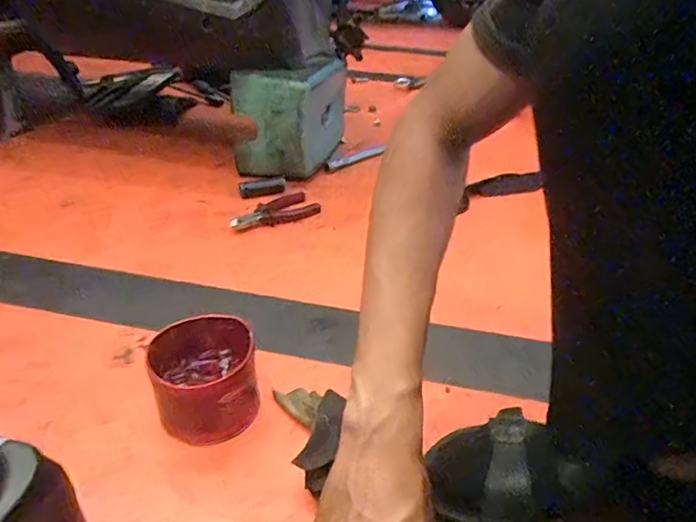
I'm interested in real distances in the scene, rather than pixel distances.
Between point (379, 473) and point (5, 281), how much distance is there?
604mm

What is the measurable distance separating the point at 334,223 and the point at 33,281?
439mm

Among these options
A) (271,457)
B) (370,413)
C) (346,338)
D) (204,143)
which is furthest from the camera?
(204,143)

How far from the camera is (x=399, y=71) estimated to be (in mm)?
1543

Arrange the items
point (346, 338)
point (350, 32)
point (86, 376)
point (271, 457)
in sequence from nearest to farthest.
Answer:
point (271, 457), point (86, 376), point (346, 338), point (350, 32)

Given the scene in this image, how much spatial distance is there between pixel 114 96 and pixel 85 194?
0.303 meters

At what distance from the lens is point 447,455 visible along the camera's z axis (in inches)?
18.08

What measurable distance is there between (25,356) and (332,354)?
13.76 inches

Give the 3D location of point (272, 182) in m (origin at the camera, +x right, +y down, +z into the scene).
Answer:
(-0.136, -0.142, 0.929)

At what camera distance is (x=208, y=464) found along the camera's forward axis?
476mm

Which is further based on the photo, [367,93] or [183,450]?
[367,93]

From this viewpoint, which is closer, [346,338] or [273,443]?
[273,443]

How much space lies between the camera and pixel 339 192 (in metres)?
0.914

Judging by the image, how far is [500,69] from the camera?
1.134ft

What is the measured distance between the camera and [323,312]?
2.152 feet

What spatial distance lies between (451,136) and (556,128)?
0.262 feet

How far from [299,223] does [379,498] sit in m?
0.578

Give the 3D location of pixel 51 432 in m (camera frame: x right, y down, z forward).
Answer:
(-0.287, 0.166, 0.496)

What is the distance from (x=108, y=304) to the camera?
0.673 metres

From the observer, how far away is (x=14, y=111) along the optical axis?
3.621ft

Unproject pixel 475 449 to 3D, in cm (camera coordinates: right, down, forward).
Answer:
(11.3, 16.7, 45.4)

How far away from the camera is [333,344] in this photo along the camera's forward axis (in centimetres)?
63.9
